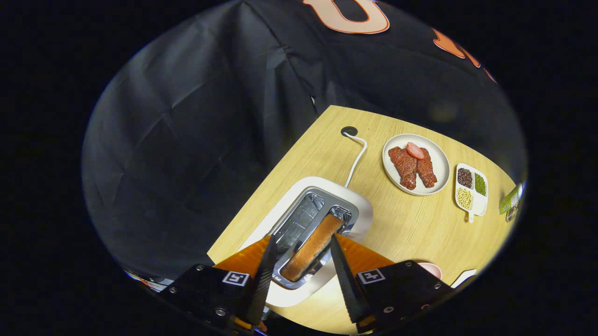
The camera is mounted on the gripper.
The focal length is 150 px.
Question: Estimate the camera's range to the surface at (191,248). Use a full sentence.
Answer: The picture puts the surface at (191,248) at a depth of 62.8 centimetres.

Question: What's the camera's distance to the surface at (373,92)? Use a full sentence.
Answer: The estimated depth of the surface at (373,92) from the camera is 55.4 centimetres.

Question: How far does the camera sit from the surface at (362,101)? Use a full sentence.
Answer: The distance between the camera and the surface at (362,101) comes out to 65.0 centimetres.

